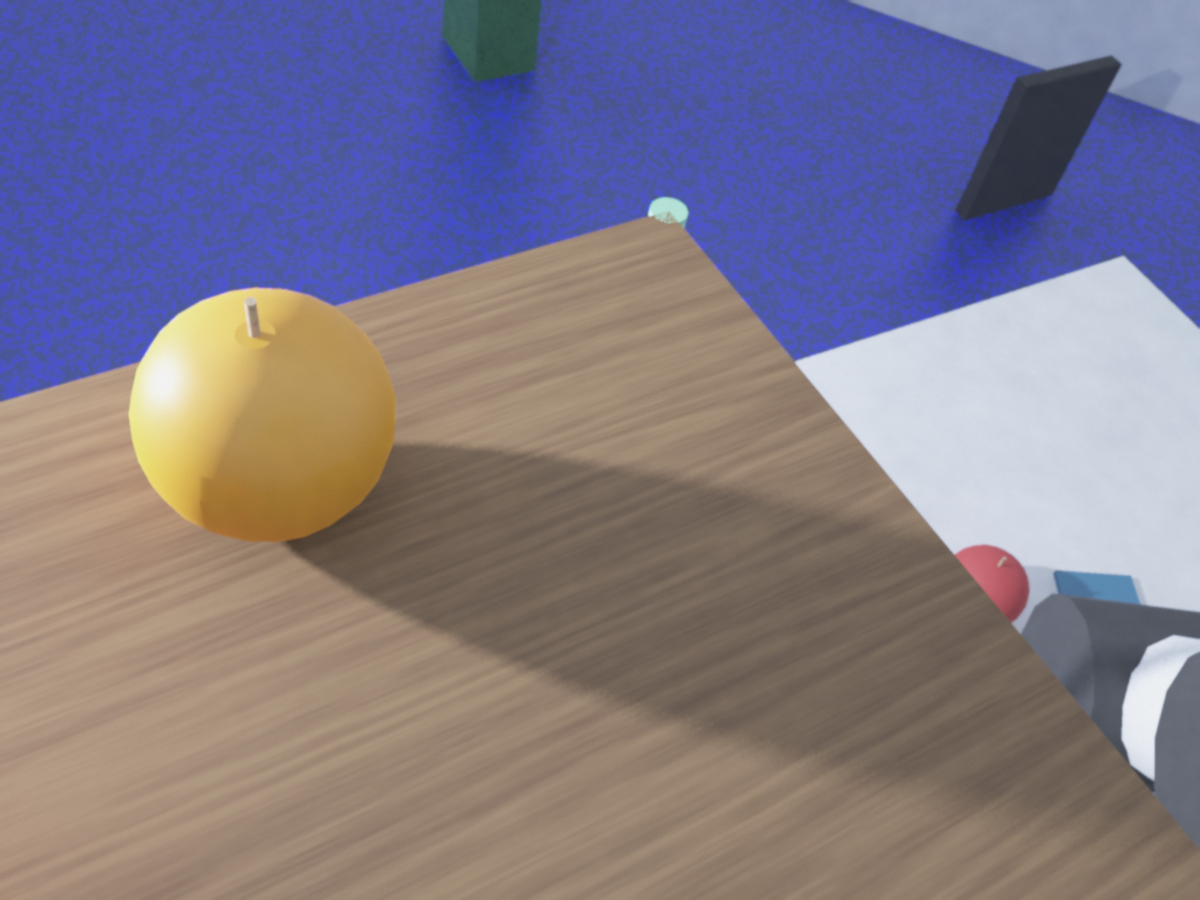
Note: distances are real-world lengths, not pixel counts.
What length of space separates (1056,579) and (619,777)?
2.503ft

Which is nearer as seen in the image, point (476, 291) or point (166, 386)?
point (166, 386)

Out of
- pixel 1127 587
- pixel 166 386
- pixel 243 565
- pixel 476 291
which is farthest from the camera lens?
pixel 1127 587

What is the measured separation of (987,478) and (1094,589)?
0.12 meters

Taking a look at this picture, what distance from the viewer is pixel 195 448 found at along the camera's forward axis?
0.845 ft

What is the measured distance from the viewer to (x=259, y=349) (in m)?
0.26

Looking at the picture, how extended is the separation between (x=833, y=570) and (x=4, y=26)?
2.89 m

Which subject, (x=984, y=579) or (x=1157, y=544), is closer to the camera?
(x=984, y=579)

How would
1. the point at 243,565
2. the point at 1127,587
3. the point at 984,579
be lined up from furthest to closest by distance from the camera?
1. the point at 1127,587
2. the point at 984,579
3. the point at 243,565

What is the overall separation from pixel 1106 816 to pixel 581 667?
0.13 meters

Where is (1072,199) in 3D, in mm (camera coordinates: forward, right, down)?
(2750, 1084, -575)

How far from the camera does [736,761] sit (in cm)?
27.6

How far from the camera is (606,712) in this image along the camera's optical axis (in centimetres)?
28.0

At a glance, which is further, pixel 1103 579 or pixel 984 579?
pixel 1103 579

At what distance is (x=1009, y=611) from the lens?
0.87 metres

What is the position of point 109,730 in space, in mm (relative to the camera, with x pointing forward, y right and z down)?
(262, -107, 61)

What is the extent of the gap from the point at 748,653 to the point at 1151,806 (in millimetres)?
100

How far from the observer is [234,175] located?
244.8 centimetres

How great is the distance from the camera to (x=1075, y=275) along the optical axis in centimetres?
118.2

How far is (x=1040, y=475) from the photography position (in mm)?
1014

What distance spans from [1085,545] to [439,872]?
0.84 metres

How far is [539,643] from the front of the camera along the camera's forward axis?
289mm

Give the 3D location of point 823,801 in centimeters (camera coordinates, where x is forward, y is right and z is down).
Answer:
(27.3, 5.1, 8.0)
